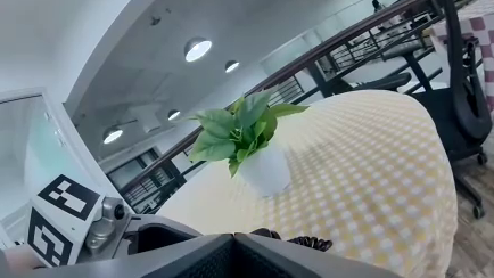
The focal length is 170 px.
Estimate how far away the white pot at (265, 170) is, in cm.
31.0
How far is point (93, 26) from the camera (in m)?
1.094
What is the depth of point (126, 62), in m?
2.953
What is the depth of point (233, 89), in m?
5.922
